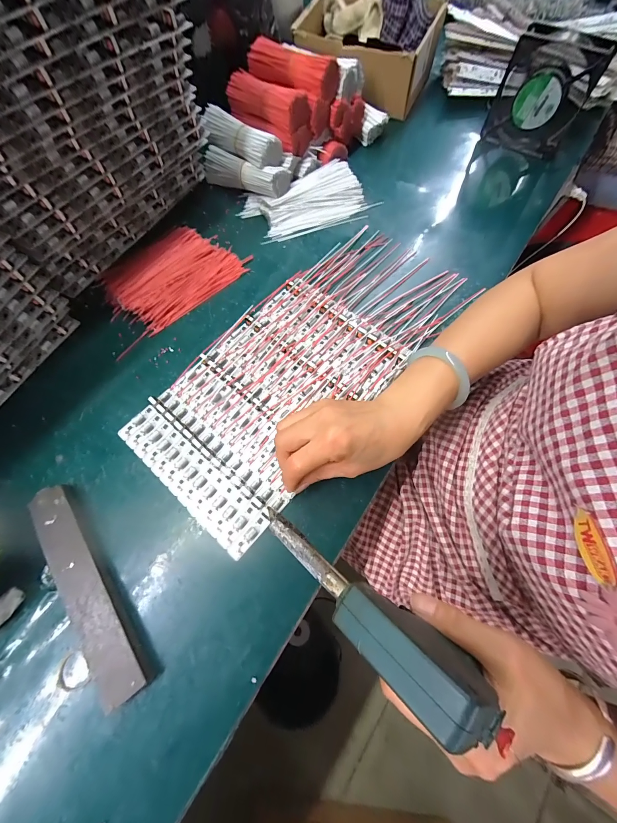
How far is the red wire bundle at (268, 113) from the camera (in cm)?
44.5
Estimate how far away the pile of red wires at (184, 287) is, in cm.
40.6
